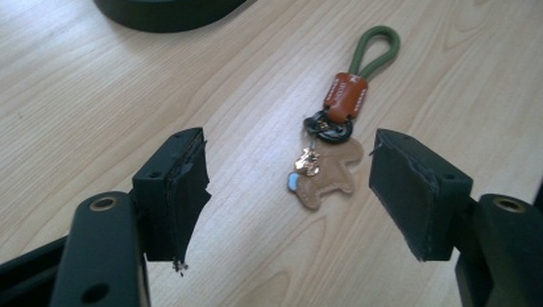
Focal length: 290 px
Find the distance between the orange tag and the camera. Round it. Don't use digits.
twenty centimetres

